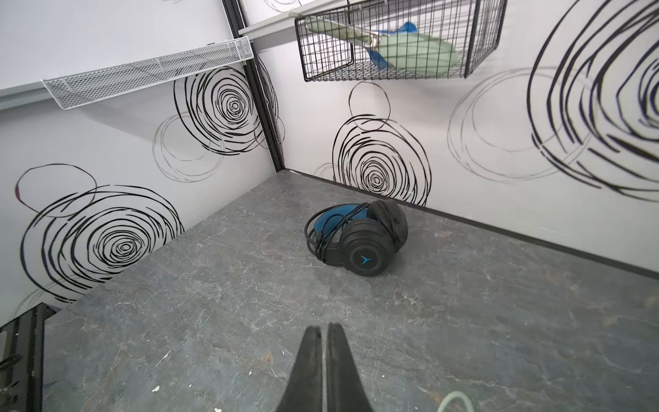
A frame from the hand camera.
Prompt: What's the camera's distance to the surface at 579,287?
Response: about 35.0 centimeters

Prompt: The surface at 323,285 from the surface at 458,87, distance?
Response: about 43.6 centimeters

Prompt: I'd like the distance from the camera to the surface at 323,285.
Response: about 43.9 centimeters

Prompt: What is the distance between the camera and the surface at 507,391?
Response: about 27.4 centimeters

Prompt: how far the black headset located at 356,239 from the surface at 507,391
Response: about 25.3 centimeters

Prompt: Quick one: the surface at 154,398 or the surface at 458,87, which is farther out from the camera?
Response: the surface at 458,87

Prompt: Between the surface at 175,160 and the black headset located at 356,239, which is further from where the shot was taken?
Response: the surface at 175,160

Prompt: What is the distance between the camera and the surface at 546,216?
Response: about 43.2 centimeters

